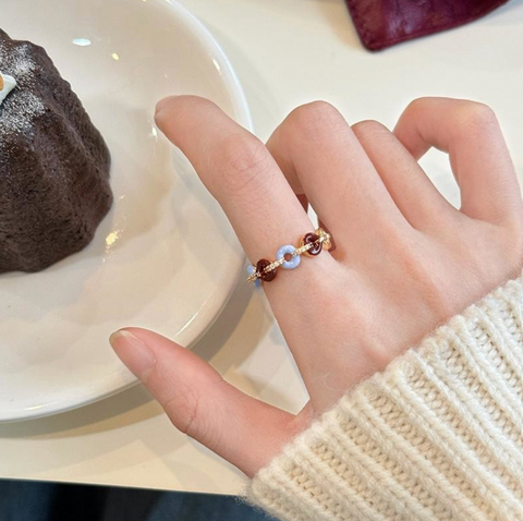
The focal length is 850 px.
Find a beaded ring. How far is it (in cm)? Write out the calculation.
Position in the image: (290, 256)
Opposite edges: (247, 279), (330, 235)
Apparent span = √((330 - 247)² + (279 - 235)²) = 94 px
Real span ≈ 2.1 cm
Distance from the camera = focal length × real span / apparent span = 850 × 2.1 / 94 = 19.0 cm
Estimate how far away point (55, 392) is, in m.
0.21
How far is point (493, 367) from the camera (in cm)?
18.1
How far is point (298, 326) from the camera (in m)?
0.19
